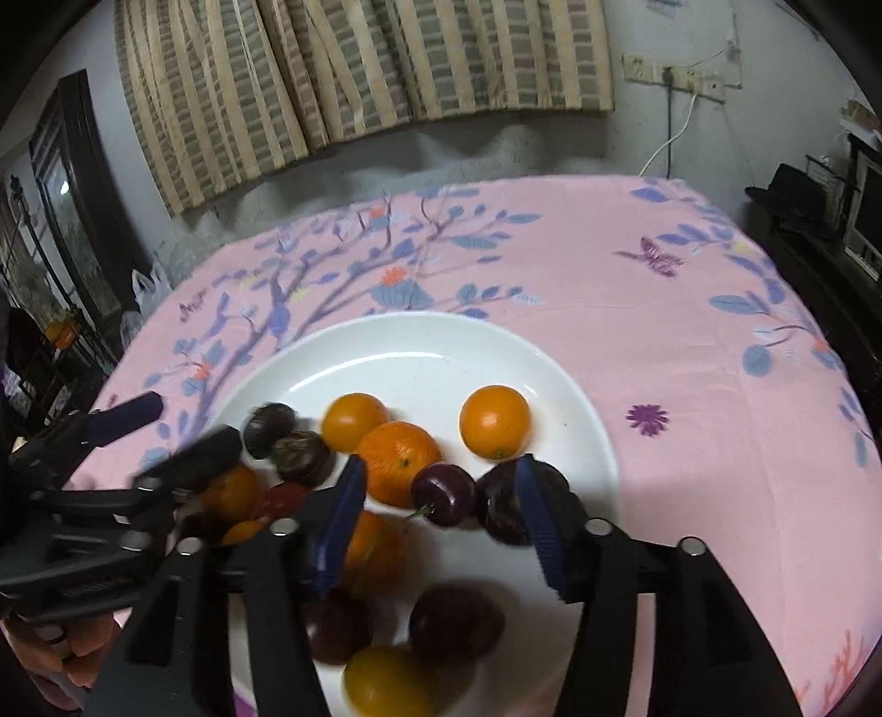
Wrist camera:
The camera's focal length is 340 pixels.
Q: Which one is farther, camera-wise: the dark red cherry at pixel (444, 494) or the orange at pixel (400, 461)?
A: The orange
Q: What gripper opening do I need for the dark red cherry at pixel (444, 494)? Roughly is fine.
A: Approx. 0.03 meters
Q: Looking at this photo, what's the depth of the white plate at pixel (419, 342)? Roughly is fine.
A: Approx. 0.23 meters
